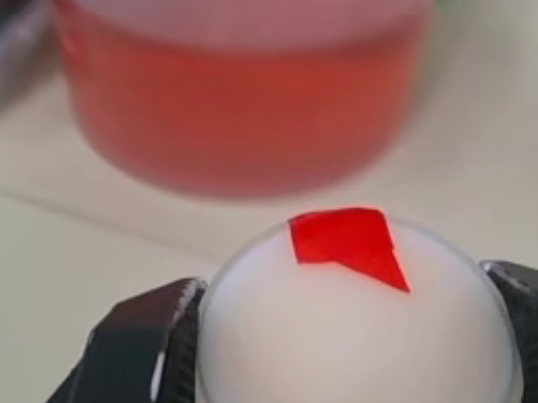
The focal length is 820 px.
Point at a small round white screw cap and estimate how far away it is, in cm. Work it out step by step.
Location: (354, 383)
Edges: (198, 390), (522, 390)
Span in the image = 522 - 198 = 324 px
True span ~ 3.4 cm
Distance from the camera = focal length * true span / span in the image = 820 * 3.4 / 324 = 8.6 cm
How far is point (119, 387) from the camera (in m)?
0.070
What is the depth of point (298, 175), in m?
0.332
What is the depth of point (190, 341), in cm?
8.8
